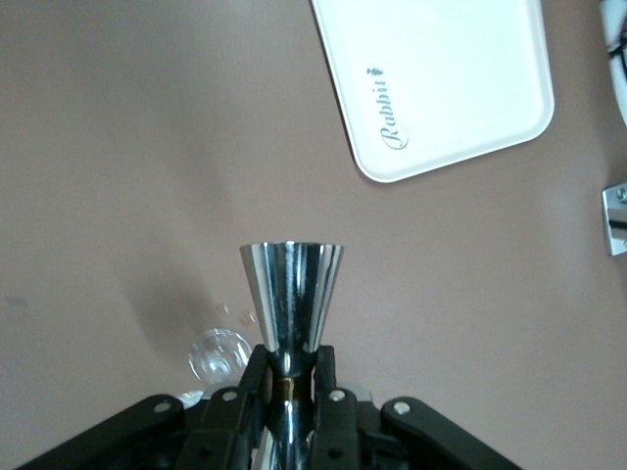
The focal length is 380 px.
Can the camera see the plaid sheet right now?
nope
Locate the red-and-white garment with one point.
No red-and-white garment in view, so I can't say.
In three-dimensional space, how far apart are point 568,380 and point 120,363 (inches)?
Around 21.1 inches, point to point.
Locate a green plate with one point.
This photo doesn't show any green plate.
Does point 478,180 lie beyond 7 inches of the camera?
yep
